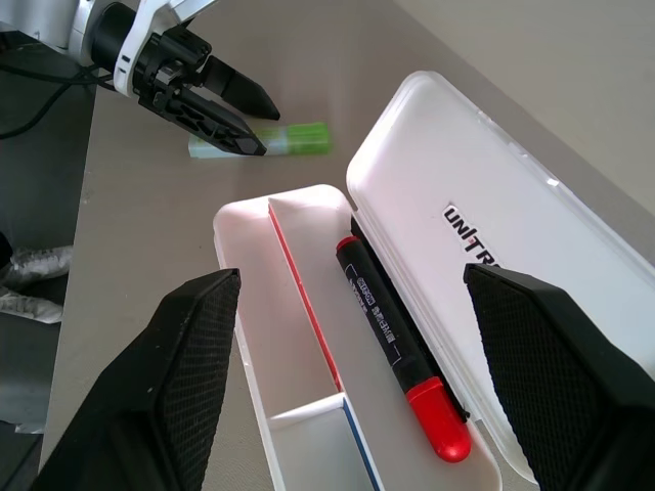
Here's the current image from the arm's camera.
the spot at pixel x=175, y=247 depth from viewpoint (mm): 265
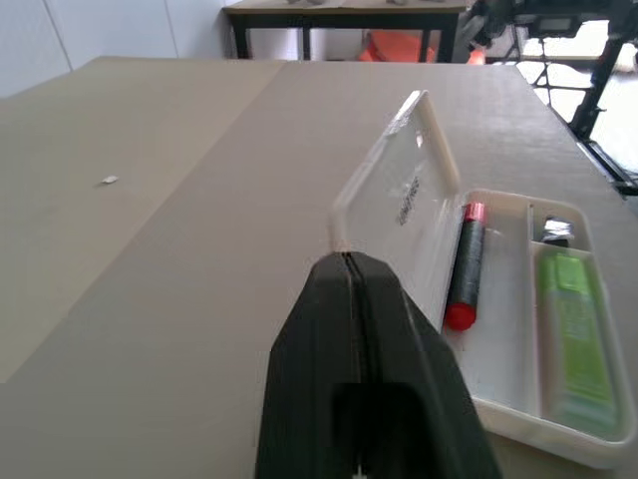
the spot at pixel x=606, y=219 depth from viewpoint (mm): 298
